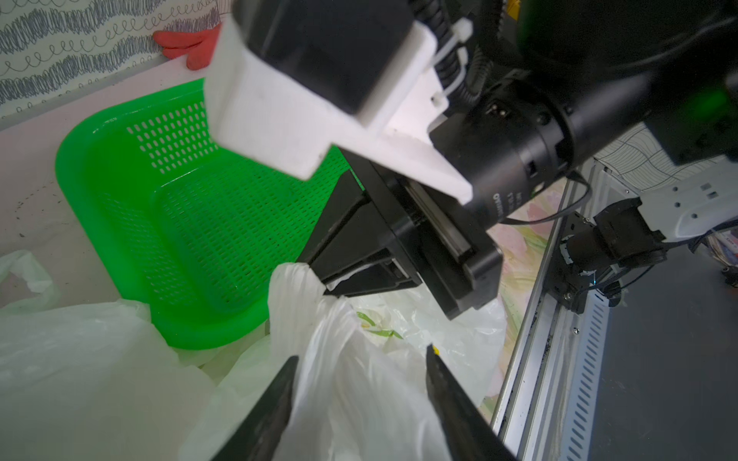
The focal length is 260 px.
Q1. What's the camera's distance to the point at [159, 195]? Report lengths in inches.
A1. 13.3in

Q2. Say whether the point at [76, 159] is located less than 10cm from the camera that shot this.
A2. no

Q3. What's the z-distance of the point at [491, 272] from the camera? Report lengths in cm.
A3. 9.5cm

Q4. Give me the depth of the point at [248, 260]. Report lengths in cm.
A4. 33.4cm

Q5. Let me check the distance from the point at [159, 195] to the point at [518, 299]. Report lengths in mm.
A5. 543mm

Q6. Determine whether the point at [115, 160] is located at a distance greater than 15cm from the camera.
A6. yes

